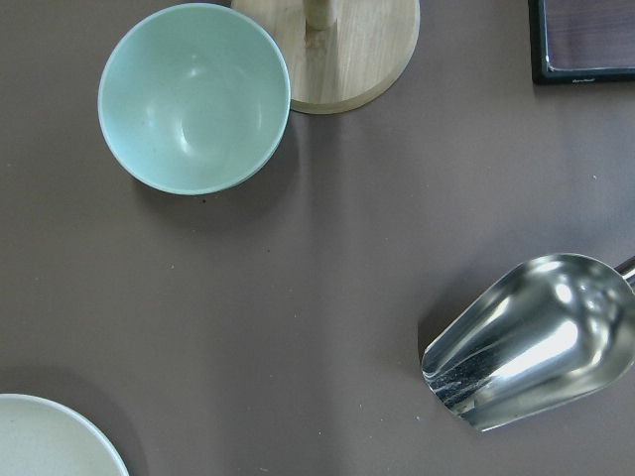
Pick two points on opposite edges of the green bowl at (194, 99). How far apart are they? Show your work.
True size ≈ 13.3 cm
Opposite edges: (98, 98), (290, 98)
Size in the image = 290 - 98 = 192 px
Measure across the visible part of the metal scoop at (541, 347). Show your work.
True size ≈ 9.8 cm
Opposite edges: (510, 271), (563, 402)
Size in the image = √((563 - 510)² + (402 - 271)²) = 141 px
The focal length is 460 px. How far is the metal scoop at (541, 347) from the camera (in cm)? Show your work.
Depth = focal length × true size / size in the image = 460 × 9.8 / 141 = 32.0 cm
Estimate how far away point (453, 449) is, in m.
0.341
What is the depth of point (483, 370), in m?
0.323
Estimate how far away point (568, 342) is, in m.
0.313
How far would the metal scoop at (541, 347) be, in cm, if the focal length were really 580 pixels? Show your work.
Depth = focal length × true size / size in the image = 580 × 9.8 / 141 = 40.3 cm
